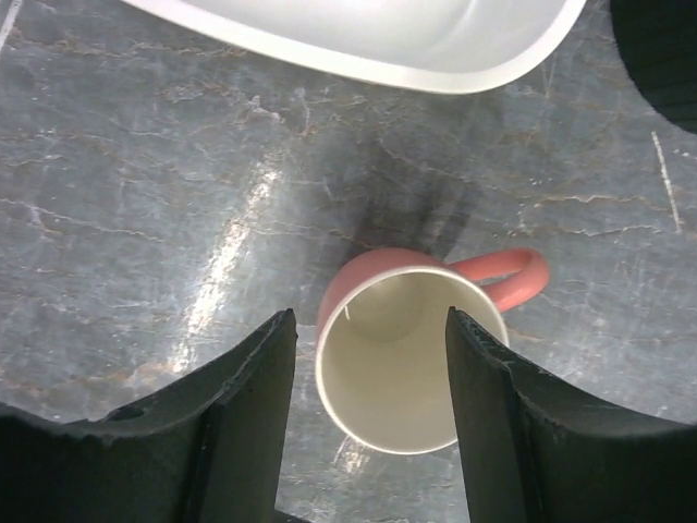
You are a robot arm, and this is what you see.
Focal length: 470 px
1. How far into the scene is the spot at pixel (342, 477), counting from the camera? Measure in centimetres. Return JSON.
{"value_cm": 31.4}
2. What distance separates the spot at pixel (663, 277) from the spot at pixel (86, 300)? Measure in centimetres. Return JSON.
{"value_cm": 36.4}
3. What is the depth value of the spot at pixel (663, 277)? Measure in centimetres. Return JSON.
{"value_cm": 30.1}
